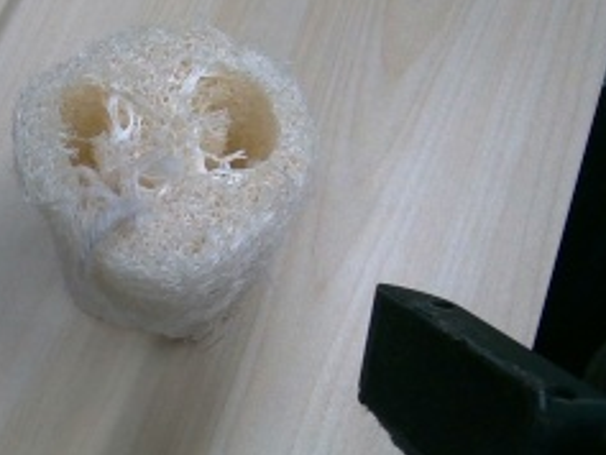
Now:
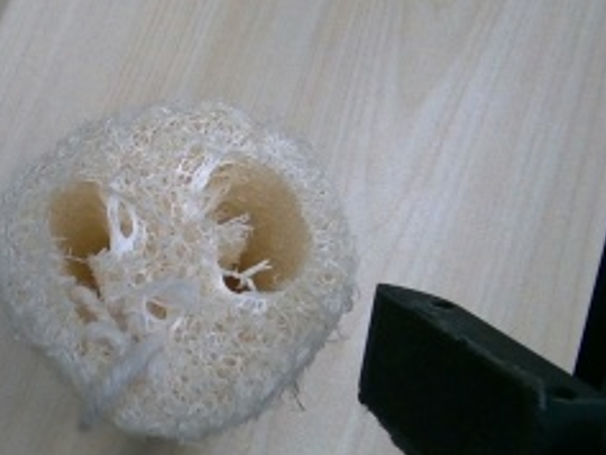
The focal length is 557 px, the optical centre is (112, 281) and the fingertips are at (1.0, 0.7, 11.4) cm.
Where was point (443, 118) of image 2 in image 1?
[422, 87]
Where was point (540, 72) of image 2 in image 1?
[513, 49]
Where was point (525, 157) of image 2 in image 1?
[497, 124]
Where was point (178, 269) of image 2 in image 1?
[166, 150]
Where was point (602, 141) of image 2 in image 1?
[568, 112]
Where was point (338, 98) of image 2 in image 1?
[326, 68]
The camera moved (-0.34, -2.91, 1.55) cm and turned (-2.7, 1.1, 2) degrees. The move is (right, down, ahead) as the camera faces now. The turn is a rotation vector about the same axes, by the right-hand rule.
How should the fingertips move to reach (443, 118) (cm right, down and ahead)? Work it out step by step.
In image 1: (422, 87)
Lens distortion: small
Without the rotation = (422, 87) rotated by (2.7, -1.1, -2) degrees = (406, 49)
Shift in y = 49 - 118 = -69 px
Pixels from centre = 49 - 281 = -232 px
Depth = (focal length * move down - pixels from centre * move ahead) / shift = (557 * (-2.91) - (-232) * 1.55) / (-69) = (-1620.87 - (-359.6)) / (-69) = -1261.27 / (-69) = 18.3 cm
Right of the camera = (x - centre x) * depth / focal length = (443 - 112) * 18.3 / 557 = 10.9 cm
Down from the camera = (y - centre y) * depth / focal length = (118 - 281) * 18.3 / 557 = -5.4 cm
From the fingertips = (right, down, depth) - fingertips = (10.9, -5.4, 18.3) - (1.0, 0.7, 11.4) = (9.9, -6.1, 6.9) cm
Between the fingers? no
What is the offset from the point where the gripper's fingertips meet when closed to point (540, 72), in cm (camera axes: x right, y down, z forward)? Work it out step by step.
In image 1: (513, 49)
Lens distortion: small
Without the rotation = (513, 49) rotated by (2.7, -1.1, -2) degrees = (497, 7)
Shift in y = 7 - 72 = -65 px
Pixels from centre = 7 - 281 = -274 px
Depth = (focal length * move down - pixels from centre * move ahead) / shift = (557 * (-2.91) - (-274) * 1.55) / (-65) = (-1620.87 - (-424.7)) / (-65) = -1196.17 / (-65) = 18.4 cm
Right of the camera ≈ 14.3 cm
Down from the camera ≈ -7.0 cm
From the fingertips = (right, down, depth) - fingertips = (14.3, -7.0, 18.4) - (1.0, 0.7, 11.4) = (13.3, -7.7, 7.0) cm
Between the fingers? no
